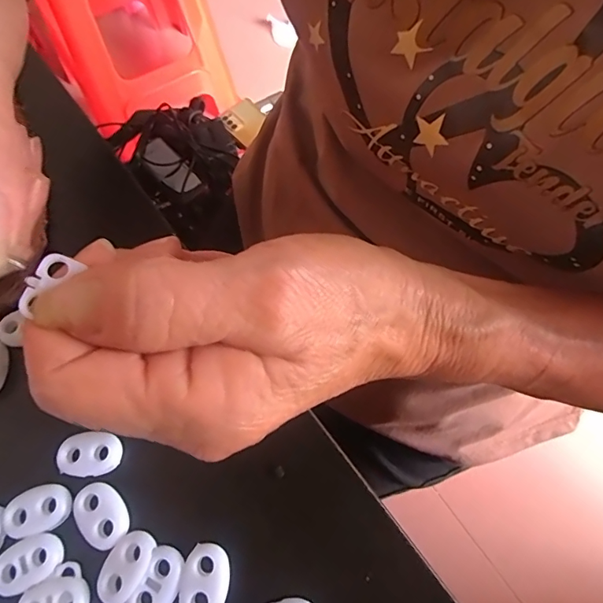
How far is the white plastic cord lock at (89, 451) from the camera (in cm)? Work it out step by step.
Edges: (56, 454), (122, 454)
Real span ~ 2.4 cm
Span in the image = 122 - 56 = 66 px
Focal length ~ 460 px
Depth = focal length * real span / span in the image = 460 * 2.4 / 66 = 16.7 cm
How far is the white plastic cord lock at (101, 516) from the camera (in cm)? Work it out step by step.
Edges: (101, 482), (101, 550)
Real span ~ 2.4 cm
Span in the image = 550 - 482 = 68 px
Depth = focal length * real span / span in the image = 460 * 2.4 / 68 = 16.2 cm
